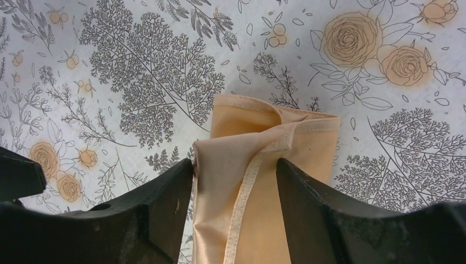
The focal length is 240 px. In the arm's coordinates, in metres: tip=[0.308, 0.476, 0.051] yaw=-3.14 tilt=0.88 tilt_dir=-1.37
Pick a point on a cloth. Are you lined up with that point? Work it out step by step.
Cloth: pixel (261, 133)
Spot straight below the gripper: (234, 163)
Gap right in the image ≈ 0.017 m
Gap up in the image ≈ 0.019 m
Image right, in the arm's axes = (cos(yaw), sin(yaw)) = (cos(-3.14), sin(-3.14)) = (-1.000, -0.002)
Image up, in the arm's axes = (-sin(yaw), cos(yaw)) = (0.002, -1.000)
Move = gap right × image right + gap up × image up = 0.017 × (-1.000, -0.002) + 0.019 × (0.002, -1.000) = (-0.017, -0.019) m
New position = tip + move = (0.308, 0.476) + (-0.017, -0.019) = (0.291, 0.457) m
Length of the move = √((-0.017)² + (-0.019)²) = 0.025 m
Lined up (within 0.02 m)? 0.025 ≥ 0.02, so no
